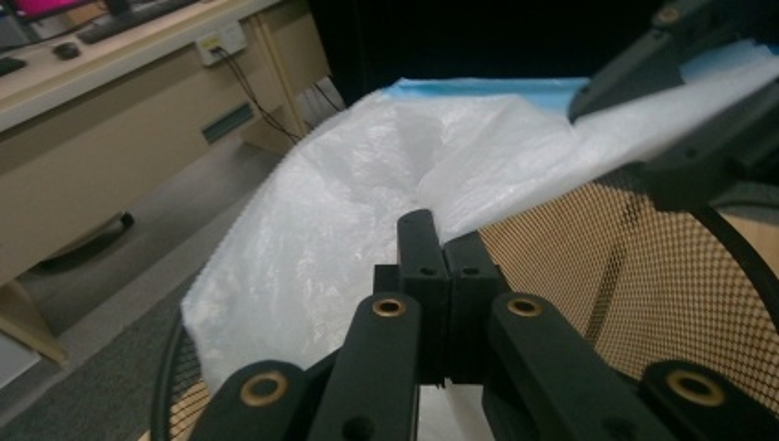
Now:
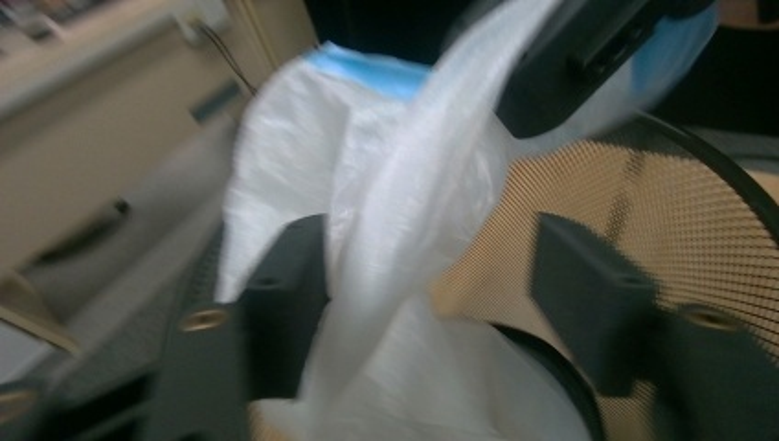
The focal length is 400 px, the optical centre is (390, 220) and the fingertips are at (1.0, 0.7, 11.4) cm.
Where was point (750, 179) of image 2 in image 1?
[741, 238]
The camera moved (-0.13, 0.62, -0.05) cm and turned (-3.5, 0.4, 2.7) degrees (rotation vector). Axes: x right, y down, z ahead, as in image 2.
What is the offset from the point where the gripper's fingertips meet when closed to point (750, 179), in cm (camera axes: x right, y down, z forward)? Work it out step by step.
Same point in image 1: (741, 238)
Lens distortion: small
With the camera's turn undone = (741, 238) rotated by (3.5, -0.4, -2.7) degrees = (736, 197)
Parallax in y = 197 − 179 = 18 px
Pixels from centre = 197 − 220 = -23 px
Depth = (focal length × move down − pixels from centre × move ahead) / parallax = (400 × 0.62 − (-23) × (-0.05)) / 18 = (248 − 1.15) / 18 = 246.85 / 18 = 13.7 cm
Right of the camera = (x − centre x) × depth / focal length = (750 − 390) × 13.7 / 400 = 12.3 cm
Down from the camera = (y − centre y) × depth / focal length = (179 − 220) × 13.7 / 400 = -1.4 cm
From the fingertips = (right, down, depth) − fingertips = (12.3, -1.4, 13.7) − (1.0, 0.7, 11.4) = (11.3, -2.1, 2.3) cm
If I closed now, would that point be between the fingertips? no
